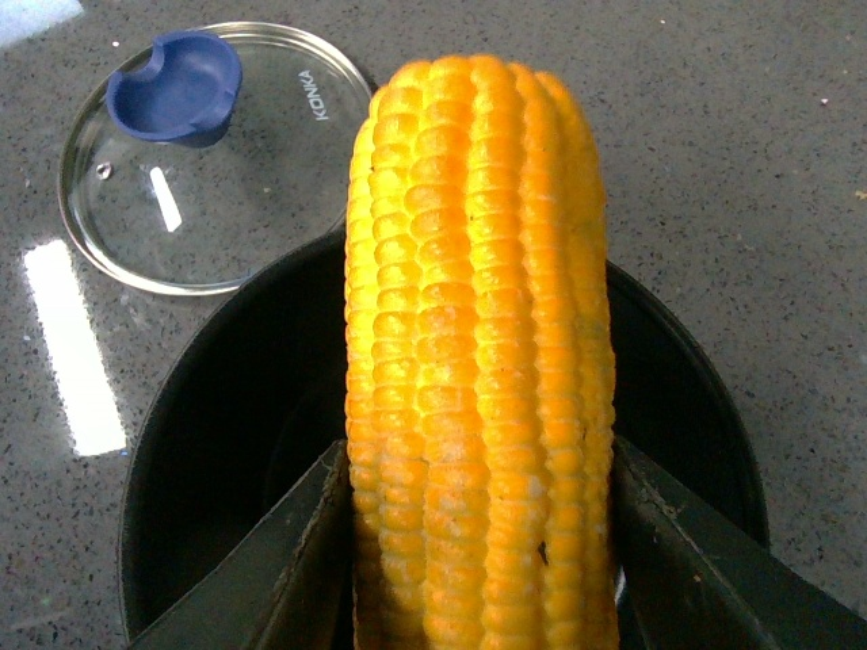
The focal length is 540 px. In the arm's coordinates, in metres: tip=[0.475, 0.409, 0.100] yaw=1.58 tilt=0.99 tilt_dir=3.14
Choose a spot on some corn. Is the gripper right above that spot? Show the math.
Corn: pixel (474, 352)
Spot straight below the gripper: (476, 452)
Error right in the image ~ -0.003 m
Error up in the image ~ 0.009 m
Image right, in the arm's axes = (cos(yaw), sin(yaw)) = (cos(1.58), sin(1.58)) = (-0.009, 1.000)
Image up, in the arm's axes = (-sin(yaw), cos(yaw)) = (-1.000, -0.009)
Move = error right * image right + error up * image up = -0.003 * (-0.009, 1.000) + 0.009 * (-1.000, -0.009) = (-0.009, -0.003) m
Goal = tip + move = (0.475, 0.409) + (-0.009, -0.003) = (0.466, 0.406) m
Distance to move = sqrt((-0.009)**2 + (-0.003)**2) = 0.009 m
Lined up (within 0.02 m)? 0.009 < 0.02, so yes
